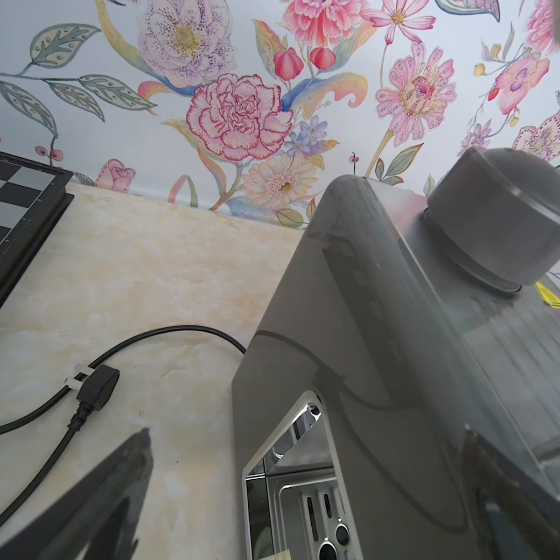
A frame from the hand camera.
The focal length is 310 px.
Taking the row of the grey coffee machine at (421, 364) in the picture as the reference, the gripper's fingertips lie below it.
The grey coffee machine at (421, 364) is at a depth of 11.2 cm.
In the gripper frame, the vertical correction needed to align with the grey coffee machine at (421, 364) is 1.0 cm up.
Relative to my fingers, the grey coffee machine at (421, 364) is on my right.
